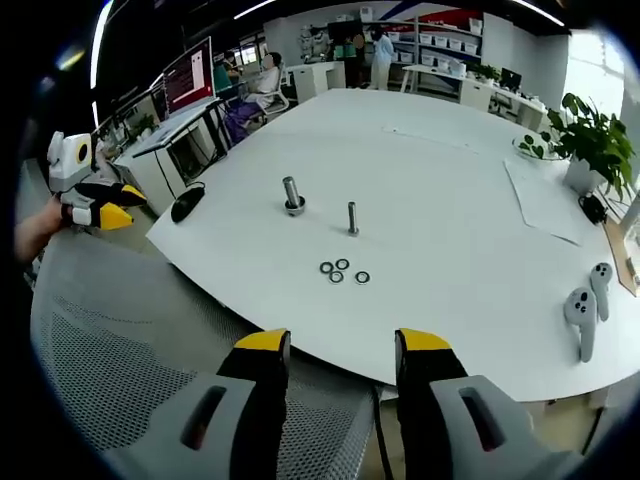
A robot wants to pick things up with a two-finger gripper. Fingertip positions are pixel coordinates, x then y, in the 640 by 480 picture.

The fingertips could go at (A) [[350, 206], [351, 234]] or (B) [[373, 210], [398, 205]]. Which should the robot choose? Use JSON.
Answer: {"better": "A", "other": "misses"}

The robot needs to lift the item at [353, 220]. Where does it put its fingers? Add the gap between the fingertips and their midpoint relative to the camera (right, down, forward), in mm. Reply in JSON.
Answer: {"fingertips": [[338, 222], [366, 216]], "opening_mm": 40, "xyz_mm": [25, -27, 295]}

